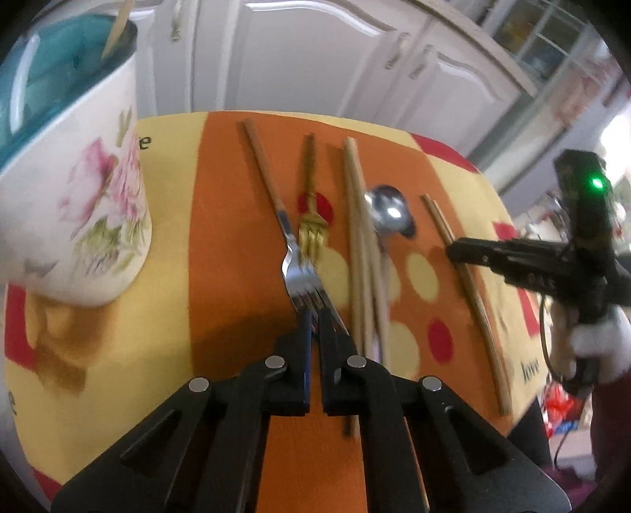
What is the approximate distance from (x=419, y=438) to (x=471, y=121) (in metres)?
0.853

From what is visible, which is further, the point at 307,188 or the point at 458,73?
the point at 458,73

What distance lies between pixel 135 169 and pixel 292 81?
48.2cm

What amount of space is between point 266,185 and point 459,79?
0.643 m

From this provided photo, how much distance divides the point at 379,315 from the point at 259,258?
0.275ft

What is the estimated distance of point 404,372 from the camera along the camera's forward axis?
0.142 metres

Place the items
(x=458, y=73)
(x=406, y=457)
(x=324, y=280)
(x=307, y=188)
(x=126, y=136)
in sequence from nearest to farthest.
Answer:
(x=406, y=457)
(x=126, y=136)
(x=324, y=280)
(x=307, y=188)
(x=458, y=73)

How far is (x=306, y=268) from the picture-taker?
0.154 meters

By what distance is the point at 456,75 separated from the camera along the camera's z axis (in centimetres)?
40.9

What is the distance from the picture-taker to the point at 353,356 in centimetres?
8.2

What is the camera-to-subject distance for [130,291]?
115 mm

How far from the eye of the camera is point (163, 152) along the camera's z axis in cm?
16.4

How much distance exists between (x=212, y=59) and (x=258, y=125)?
325 millimetres

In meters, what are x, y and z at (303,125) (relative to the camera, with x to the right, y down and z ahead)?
(-0.009, -0.136, 0.225)

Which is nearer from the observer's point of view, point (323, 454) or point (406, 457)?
point (406, 457)

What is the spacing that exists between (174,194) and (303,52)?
0.430m

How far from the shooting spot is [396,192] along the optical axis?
7.25 inches

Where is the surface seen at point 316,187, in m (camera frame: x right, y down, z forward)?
(0.003, -0.057, 0.190)

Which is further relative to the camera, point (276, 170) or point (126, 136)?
point (276, 170)

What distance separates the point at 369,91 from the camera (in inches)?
18.53

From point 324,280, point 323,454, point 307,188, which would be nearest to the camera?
point 323,454

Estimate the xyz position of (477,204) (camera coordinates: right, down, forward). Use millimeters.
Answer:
(223, -73, 268)

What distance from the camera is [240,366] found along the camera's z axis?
11.9cm
